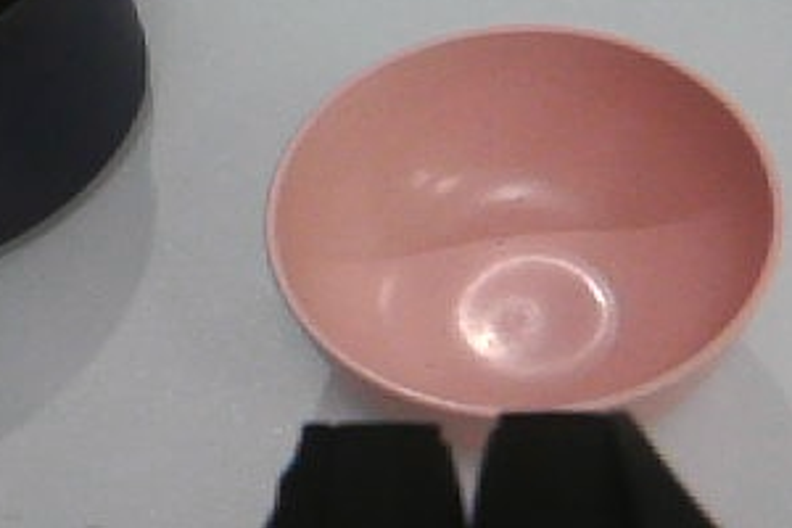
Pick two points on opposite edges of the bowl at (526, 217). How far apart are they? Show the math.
Physical size: about 13.7 cm
Edge pixels: (267, 223), (780, 223)
Apparent size = 780 - 267 = 513 px
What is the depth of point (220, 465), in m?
0.37
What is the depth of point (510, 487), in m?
0.10
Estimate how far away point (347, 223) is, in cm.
38.0
